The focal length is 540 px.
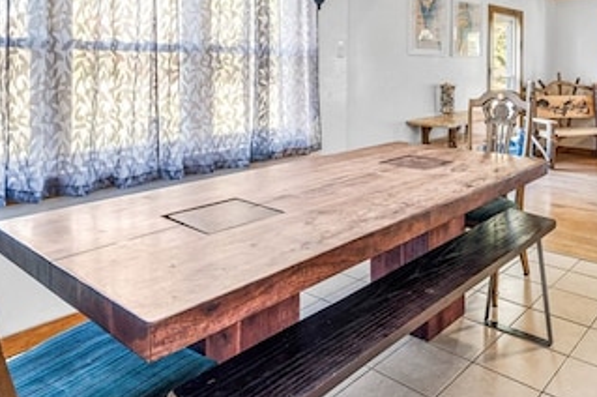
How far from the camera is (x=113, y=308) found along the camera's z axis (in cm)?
120

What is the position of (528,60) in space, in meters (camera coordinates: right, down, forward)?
(2.95, -1.76, 6.43)

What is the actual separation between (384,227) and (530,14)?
19.7 feet

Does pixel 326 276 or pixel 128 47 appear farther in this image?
pixel 128 47

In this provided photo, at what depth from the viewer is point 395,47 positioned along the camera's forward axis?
4435 mm

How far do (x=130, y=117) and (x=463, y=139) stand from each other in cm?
346

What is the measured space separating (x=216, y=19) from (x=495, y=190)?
188cm

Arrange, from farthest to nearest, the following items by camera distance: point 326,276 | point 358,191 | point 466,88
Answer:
point 466,88
point 358,191
point 326,276

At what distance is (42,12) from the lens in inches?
97.8

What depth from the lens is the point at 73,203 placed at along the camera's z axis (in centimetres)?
275

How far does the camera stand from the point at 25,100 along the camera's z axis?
254 centimetres

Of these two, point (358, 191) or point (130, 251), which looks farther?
point (358, 191)

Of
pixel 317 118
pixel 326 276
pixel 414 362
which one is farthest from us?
pixel 317 118

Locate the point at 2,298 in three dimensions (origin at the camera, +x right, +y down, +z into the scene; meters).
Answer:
(-1.28, 0.42, 2.70)

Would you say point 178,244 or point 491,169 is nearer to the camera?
point 178,244

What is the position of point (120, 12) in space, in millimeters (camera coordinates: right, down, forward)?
(-866, -930, 2726)

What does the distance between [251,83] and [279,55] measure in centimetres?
32

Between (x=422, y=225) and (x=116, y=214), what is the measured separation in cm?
98

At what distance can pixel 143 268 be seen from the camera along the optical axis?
1.37m

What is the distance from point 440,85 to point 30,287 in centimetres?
373

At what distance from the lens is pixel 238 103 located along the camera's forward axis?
3.25 metres

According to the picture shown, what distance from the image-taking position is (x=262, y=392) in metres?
1.36

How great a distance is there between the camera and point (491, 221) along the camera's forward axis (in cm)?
252
